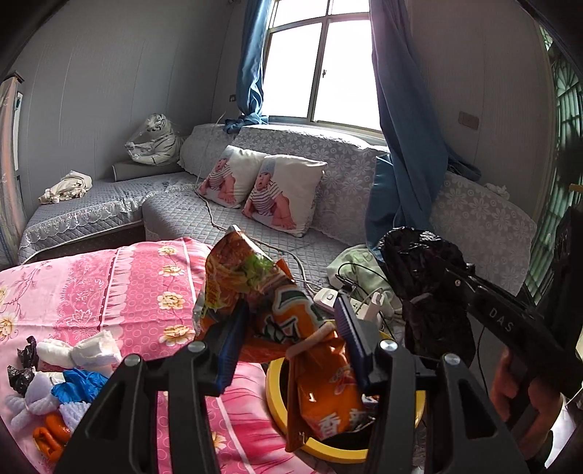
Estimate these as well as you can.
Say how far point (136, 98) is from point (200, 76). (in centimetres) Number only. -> 77.4
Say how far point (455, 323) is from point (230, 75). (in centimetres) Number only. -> 268.6
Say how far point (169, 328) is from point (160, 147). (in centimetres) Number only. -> 208.3
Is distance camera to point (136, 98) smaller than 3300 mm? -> Yes.
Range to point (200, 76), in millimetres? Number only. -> 1807
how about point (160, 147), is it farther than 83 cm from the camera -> Yes.
